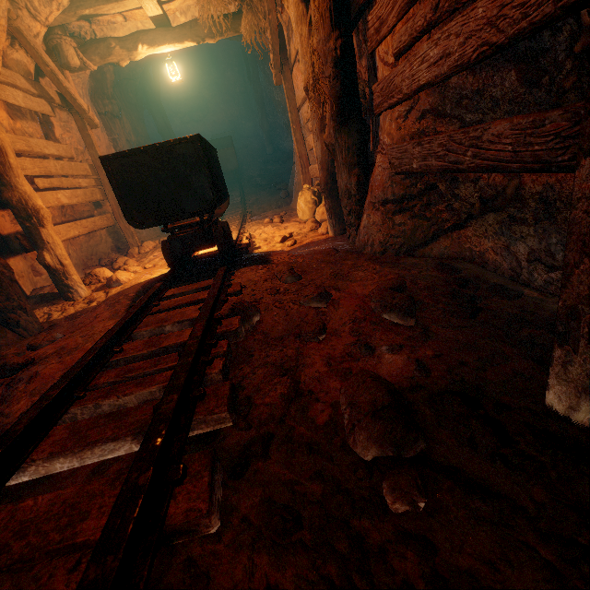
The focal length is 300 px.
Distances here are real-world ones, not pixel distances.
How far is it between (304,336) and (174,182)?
2.27 metres

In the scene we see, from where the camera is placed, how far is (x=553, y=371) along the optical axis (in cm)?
112

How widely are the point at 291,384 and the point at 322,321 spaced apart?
1.86ft

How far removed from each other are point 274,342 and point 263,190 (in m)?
9.87

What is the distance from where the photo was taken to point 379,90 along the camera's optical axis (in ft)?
8.45

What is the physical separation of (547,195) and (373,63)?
6.70 feet

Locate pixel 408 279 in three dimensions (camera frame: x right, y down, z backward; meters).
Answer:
(0.90, -0.12, -2.34)

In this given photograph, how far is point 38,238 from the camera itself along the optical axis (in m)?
4.01

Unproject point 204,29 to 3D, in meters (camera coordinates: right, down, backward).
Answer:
(-1.73, -5.04, -5.61)

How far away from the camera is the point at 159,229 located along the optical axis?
8656 mm

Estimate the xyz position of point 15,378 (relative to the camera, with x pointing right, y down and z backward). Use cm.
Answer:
(-203, 61, -214)

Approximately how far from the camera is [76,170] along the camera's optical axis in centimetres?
564

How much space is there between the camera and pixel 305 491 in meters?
1.09

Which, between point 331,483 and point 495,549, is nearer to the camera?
point 495,549

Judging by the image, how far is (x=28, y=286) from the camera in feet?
15.2

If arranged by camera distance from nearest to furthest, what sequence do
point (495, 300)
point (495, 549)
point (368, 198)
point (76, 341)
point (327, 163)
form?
1. point (495, 549)
2. point (495, 300)
3. point (76, 341)
4. point (368, 198)
5. point (327, 163)

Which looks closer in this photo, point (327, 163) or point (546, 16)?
point (546, 16)

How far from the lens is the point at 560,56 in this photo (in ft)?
4.90

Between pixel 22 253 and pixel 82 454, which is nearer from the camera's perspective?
pixel 82 454

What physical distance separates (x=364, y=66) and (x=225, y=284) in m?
2.83

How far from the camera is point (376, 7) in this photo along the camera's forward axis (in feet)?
7.51

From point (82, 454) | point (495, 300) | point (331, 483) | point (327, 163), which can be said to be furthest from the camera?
point (327, 163)

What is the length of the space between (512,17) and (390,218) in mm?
1615
